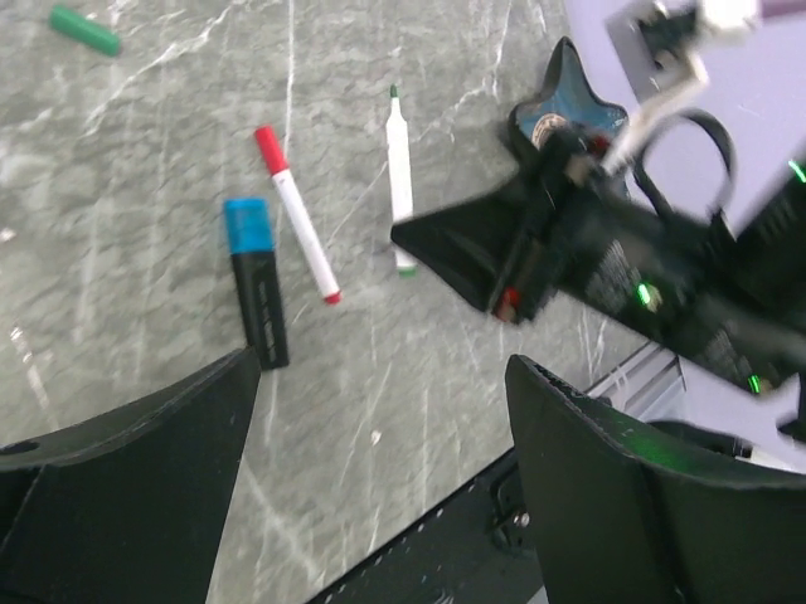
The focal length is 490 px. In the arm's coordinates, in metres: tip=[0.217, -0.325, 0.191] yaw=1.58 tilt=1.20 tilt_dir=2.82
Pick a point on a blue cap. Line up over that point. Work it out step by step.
Blue cap: pixel (247, 214)
Going straight down, the gripper lands at: (194, 380)
Offset right in the picture ~ 0.016 m
Offset up in the picture ~ 0.099 m
Picture right, in the arm's axes = (cos(yaw), sin(yaw)) = (cos(1.58), sin(1.58)) = (-0.009, 1.000)
Picture up, in the arm's axes = (-sin(yaw), cos(yaw)) = (-1.000, -0.009)
Move = offset right * picture right + offset up * picture up = 0.016 * (-0.009, 1.000) + 0.099 * (-1.000, -0.009) = (-0.099, 0.015) m
Target = tip + move = (0.217, -0.325) + (-0.099, 0.015) = (0.118, -0.310) m
Distance to move = sqrt((-0.099)**2 + 0.015**2) = 0.100 m
Lined up to begin with (within 0.02 m)? 0.100 >= 0.02, so no
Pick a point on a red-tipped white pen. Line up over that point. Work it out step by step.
Red-tipped white pen: pixel (265, 135)
Going straight down, the gripper lands at: (194, 380)
Offset right in the picture ~ 0.024 m
Offset up in the picture ~ 0.156 m
Picture right, in the arm's axes = (cos(yaw), sin(yaw)) = (cos(1.58), sin(1.58)) = (-0.009, 1.000)
Picture up, in the arm's axes = (-sin(yaw), cos(yaw)) = (-1.000, -0.009)
Move = offset right * picture right + offset up * picture up = 0.024 * (-0.009, 1.000) + 0.156 * (-1.000, -0.009) = (-0.156, 0.023) m
Target = tip + move = (0.217, -0.325) + (-0.156, 0.023) = (0.061, -0.302) m
Distance to move = sqrt((-0.156)**2 + 0.023**2) = 0.158 m
Lined up to begin with (within 0.02 m)? 0.158 >= 0.02, so no
